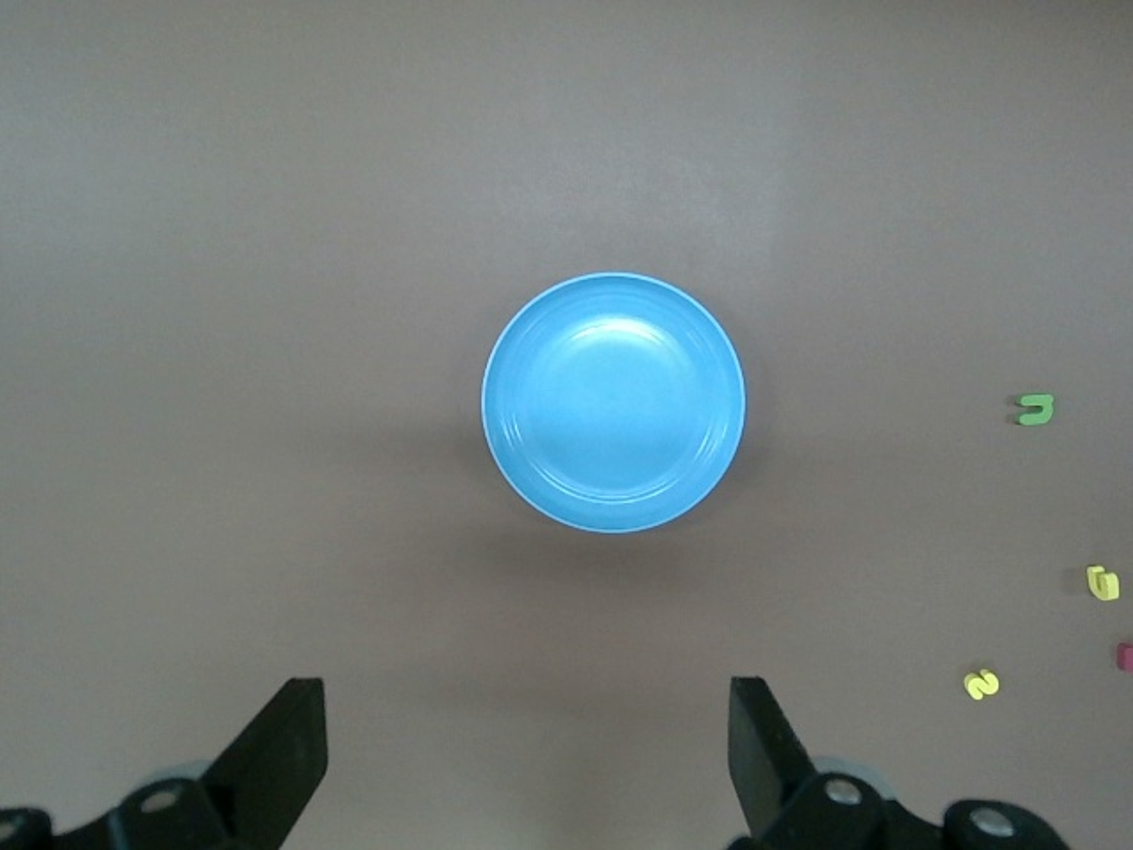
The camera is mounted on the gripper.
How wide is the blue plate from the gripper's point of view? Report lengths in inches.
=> I'd put it at 7.8 inches.
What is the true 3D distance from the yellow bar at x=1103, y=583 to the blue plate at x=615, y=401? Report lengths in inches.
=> I get 16.2 inches.
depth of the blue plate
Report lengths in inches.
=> 21.0 inches, roughly.
